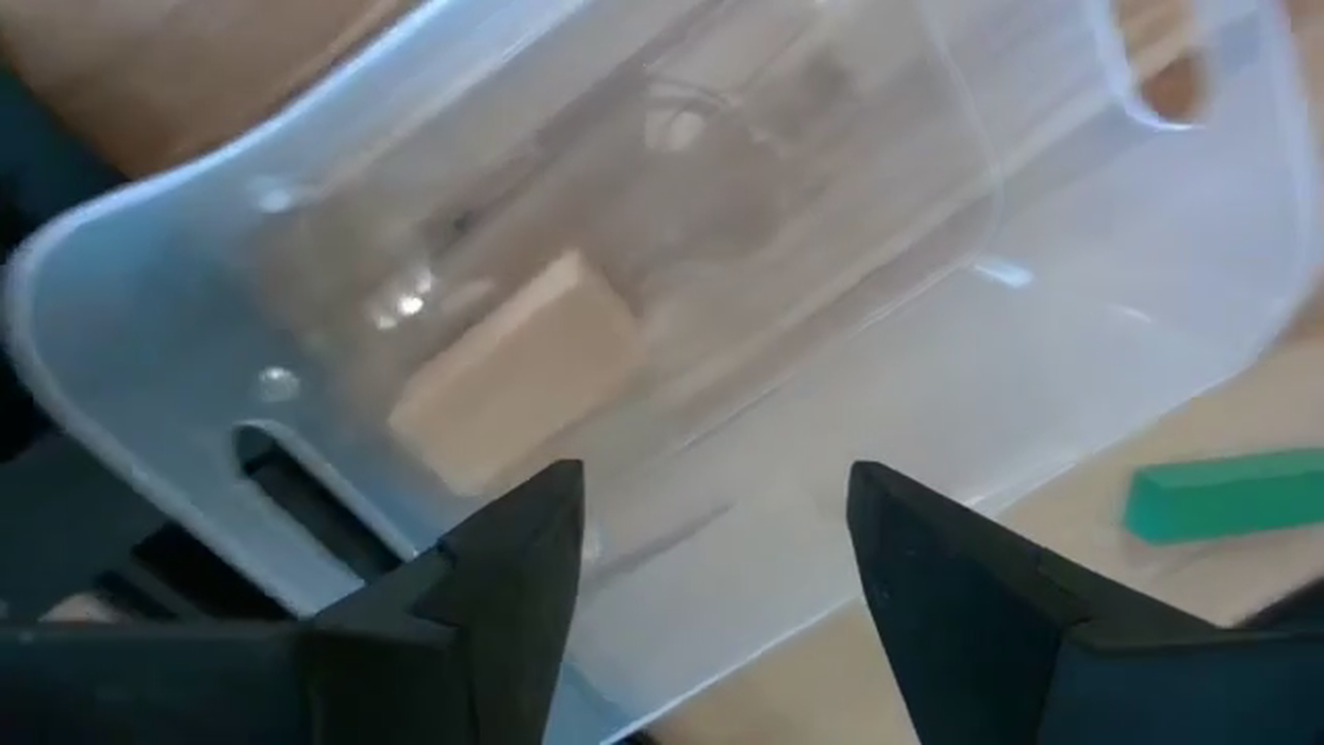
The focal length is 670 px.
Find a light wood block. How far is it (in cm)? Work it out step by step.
Location: (514, 371)
Endpoints: (420, 459), (619, 297)
Apparent size = √((619 - 420)² + (459 - 297)²) = 257 px
Physical size ≈ 6.5 cm
Depth = focal length × physical size / apparent size = 670 × 6.5 / 257 = 16.9 cm
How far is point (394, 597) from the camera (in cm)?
6.3
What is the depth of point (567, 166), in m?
0.179
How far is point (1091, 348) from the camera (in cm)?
22.1
